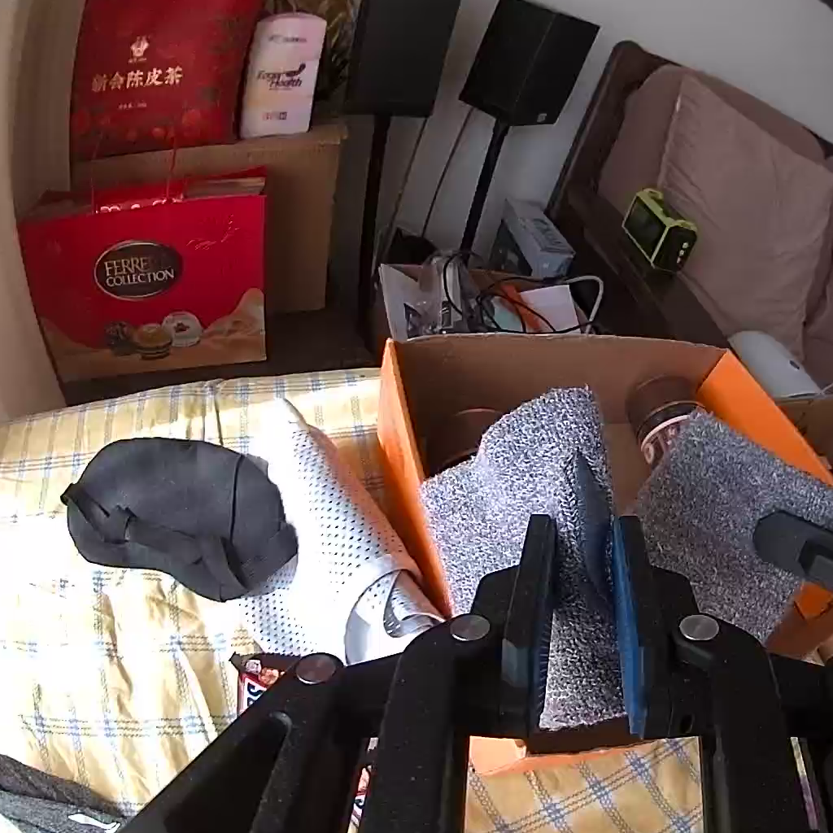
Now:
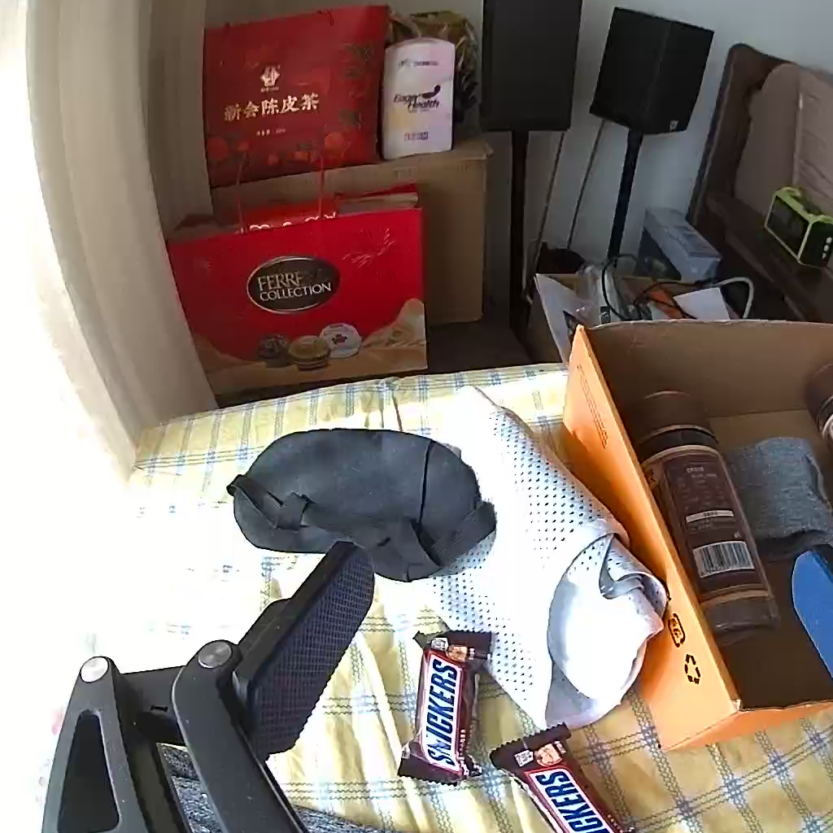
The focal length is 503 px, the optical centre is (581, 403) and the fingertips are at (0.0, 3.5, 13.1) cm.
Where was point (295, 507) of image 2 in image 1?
[119, 520]
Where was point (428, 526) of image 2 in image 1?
[237, 546]
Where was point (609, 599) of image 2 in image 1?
[395, 637]
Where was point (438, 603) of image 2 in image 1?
[250, 624]
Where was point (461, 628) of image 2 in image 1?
[272, 651]
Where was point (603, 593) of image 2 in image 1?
[388, 631]
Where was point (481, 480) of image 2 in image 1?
[284, 501]
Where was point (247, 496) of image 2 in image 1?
[78, 507]
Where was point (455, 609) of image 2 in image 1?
[266, 631]
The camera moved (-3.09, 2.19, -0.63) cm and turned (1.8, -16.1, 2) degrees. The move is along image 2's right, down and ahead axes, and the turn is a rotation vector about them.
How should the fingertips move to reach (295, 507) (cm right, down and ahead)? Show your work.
In image 1: (119, 520)
Lens distortion: too large to triangulate
Estimated depth ≈ 26.6 cm
Right of the camera ≈ -17.4 cm
Down from the camera ≈ 6.3 cm
From the fingertips = (right, down, depth) − fingertips = (-17.4, 6.3, 26.6) − (0.0, 3.5, 13.1) = (-17.4, 2.8, 13.5) cm
Would closing now pinch that exact spot? no
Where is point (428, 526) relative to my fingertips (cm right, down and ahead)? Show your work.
In image 1: (237, 546)
Lens distortion: too large to triangulate
Estimated depth ≈ 26.3 cm
Right of the camera ≈ -8.5 cm
Down from the camera ≈ 6.8 cm
From the fingertips = (right, down, depth) − fingertips = (-8.5, 6.8, 26.3) − (0.0, 3.5, 13.1) = (-8.5, 3.3, 13.2) cm
Would closing now pinch that exact spot? no
